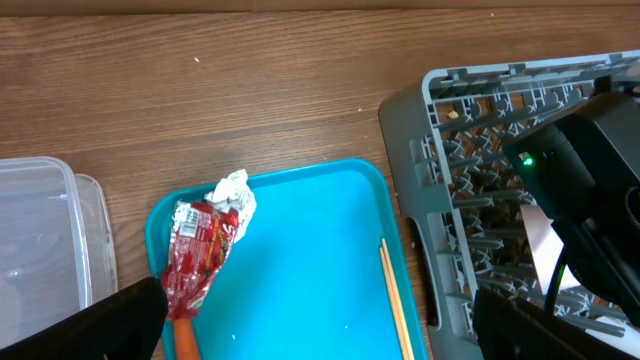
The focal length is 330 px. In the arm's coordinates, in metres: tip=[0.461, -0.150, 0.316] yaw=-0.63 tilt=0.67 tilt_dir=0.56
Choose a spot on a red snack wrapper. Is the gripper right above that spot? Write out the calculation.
Red snack wrapper: at (205, 228)
Where the gripper would land: (245, 248)
Error right in the image ≈ -0.046 m
Error up in the image ≈ 0.023 m
Image right, in the arm's axes = (cos(yaw), sin(yaw)) = (cos(-0.63), sin(-0.63)) = (0.808, -0.589)
Image up, in the arm's axes = (-sin(yaw), cos(yaw)) = (0.589, 0.808)
Move = error right * image right + error up * image up = -0.046 * (0.808, -0.589) + 0.023 * (0.589, 0.808) = (-0.024, 0.046) m
New position = tip + move = (0.461, -0.150) + (-0.024, 0.046) = (0.437, -0.104) m
Distance to move = sqrt((-0.024)^2 + 0.046^2) = 0.052 m
Lined up (within 0.02 m)? 0.052 >= 0.02, so no
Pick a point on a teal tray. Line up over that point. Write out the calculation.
Teal tray: at (296, 305)
Where the gripper would land: (245, 248)
Error right in the image ≈ 0.066 m
Error up in the image ≈ -0.070 m
Image right, in the arm's axes = (cos(yaw), sin(yaw)) = (cos(-0.63), sin(-0.63)) = (0.808, -0.589)
Image up, in the arm's axes = (-sin(yaw), cos(yaw)) = (0.589, 0.808)
Move = error right * image right + error up * image up = 0.066 * (0.808, -0.589) + (-0.070) * (0.589, 0.808) = (0.012, -0.095) m
New position = tip + move = (0.461, -0.150) + (0.012, -0.095) = (0.473, -0.245) m
Distance to move = sqrt(0.012^2 + (-0.095)^2) = 0.096 m
Lined up already (within 0.02 m)? 0.096 >= 0.02, so no
